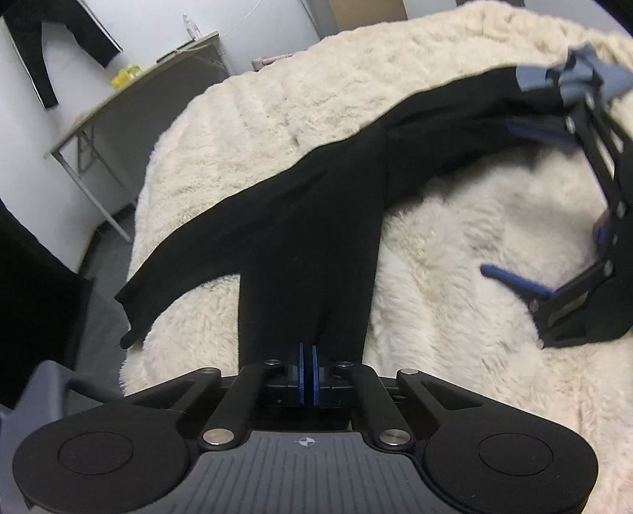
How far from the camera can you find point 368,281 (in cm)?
17.3

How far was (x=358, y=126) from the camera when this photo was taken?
0.982ft

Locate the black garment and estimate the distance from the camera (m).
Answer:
[316, 220], 0.213 m

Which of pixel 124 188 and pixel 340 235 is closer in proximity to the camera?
pixel 340 235

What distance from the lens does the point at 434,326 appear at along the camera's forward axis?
0.506 ft

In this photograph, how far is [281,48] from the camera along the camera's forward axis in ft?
4.191

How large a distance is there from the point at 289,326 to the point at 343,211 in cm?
9.4

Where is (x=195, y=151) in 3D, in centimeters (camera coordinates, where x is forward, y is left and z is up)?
(37.4, 15.8, 18.6)

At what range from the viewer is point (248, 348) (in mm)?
163

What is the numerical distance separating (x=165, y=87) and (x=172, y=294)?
1626 mm

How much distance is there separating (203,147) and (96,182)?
1.701m

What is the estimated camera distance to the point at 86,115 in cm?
92.9

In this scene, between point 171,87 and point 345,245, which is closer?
point 345,245

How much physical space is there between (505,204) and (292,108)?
322mm

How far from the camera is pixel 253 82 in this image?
24.37 inches

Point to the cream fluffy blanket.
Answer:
(455, 301)

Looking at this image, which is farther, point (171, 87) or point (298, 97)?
point (171, 87)

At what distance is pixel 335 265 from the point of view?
0.611 feet

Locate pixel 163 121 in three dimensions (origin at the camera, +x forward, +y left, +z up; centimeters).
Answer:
(138.2, 81.9, 91.8)
